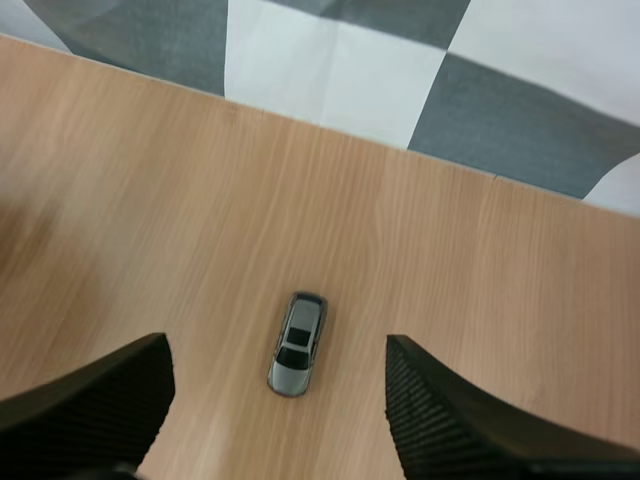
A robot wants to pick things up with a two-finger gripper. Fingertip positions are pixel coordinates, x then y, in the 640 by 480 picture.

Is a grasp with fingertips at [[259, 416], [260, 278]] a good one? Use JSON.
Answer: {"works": false, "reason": "slips"}

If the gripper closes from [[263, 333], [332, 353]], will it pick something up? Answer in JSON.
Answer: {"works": true}

